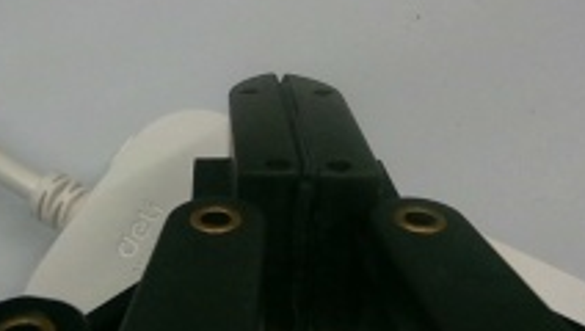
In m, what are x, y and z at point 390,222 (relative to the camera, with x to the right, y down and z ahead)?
(0.012, 0.007, 0.077)

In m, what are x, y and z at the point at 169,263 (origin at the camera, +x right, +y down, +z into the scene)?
(-0.014, 0.011, 0.068)

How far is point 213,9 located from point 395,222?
0.140m

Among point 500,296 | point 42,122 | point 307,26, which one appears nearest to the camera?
point 500,296

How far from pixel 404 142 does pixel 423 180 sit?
0.043 ft

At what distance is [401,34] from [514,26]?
0.037 meters

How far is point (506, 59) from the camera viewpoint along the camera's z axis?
19.3 cm

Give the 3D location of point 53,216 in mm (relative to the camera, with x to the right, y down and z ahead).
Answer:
(-56, 12, 136)

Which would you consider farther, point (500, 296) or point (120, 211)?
point (120, 211)

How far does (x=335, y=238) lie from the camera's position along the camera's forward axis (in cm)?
8.4

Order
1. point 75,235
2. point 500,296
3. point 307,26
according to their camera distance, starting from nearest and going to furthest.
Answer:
point 500,296 < point 75,235 < point 307,26

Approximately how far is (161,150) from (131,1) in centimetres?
8.5

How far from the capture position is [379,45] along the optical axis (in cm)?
19.3

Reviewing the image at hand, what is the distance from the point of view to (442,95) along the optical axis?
0.185 metres

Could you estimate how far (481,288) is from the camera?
6.5 centimetres

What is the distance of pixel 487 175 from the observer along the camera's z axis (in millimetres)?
172

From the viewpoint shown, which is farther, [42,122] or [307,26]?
[307,26]

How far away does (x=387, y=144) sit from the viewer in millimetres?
175

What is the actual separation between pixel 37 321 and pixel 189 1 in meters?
0.156

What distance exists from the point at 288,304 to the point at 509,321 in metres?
0.036

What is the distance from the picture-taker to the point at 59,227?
137 mm

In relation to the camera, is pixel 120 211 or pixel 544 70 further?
pixel 544 70

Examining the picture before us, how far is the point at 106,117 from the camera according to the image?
17.5 cm
